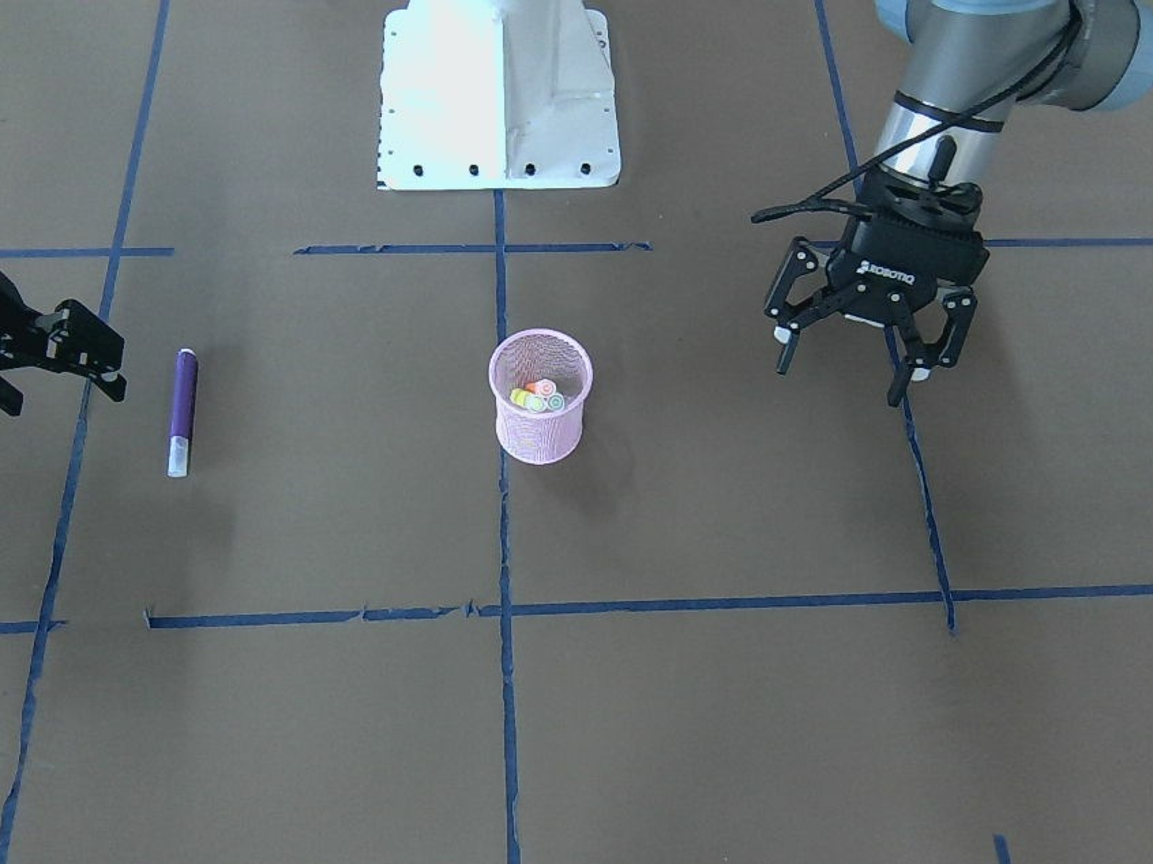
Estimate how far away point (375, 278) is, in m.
0.971
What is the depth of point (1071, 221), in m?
1.054
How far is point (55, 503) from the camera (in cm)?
85.5
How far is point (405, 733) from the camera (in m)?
0.786
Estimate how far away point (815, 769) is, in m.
0.788
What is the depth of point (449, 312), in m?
0.962
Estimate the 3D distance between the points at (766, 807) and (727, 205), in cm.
62.8
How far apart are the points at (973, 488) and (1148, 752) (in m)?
0.269
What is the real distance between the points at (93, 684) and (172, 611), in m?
0.085
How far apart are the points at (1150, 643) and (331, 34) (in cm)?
109.1
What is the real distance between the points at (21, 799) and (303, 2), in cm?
92.4
